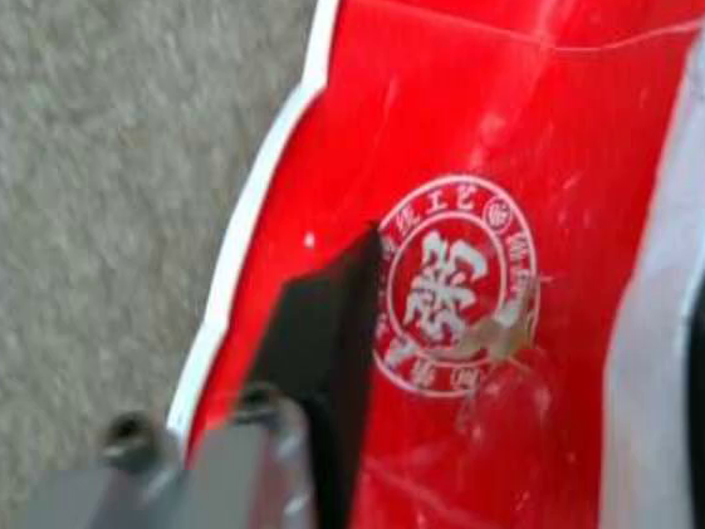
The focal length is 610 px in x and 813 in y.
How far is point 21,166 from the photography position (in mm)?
160

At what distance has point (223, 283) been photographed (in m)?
0.153

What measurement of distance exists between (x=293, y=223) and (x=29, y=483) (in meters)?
0.072

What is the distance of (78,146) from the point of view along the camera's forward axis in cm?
16.1

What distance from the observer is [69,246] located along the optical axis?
15.7 cm

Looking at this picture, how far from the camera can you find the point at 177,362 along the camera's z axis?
0.154 meters

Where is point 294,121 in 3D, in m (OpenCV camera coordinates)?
(-0.014, -0.027, 0.158)

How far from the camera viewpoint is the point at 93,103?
0.535ft

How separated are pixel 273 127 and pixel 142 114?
0.032 metres

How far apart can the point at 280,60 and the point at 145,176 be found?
4.0cm

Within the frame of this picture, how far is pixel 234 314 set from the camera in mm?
152

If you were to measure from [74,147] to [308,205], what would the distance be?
59 mm

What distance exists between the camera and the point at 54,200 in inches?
6.26

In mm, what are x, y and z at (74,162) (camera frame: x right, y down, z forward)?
(-66, -18, 161)
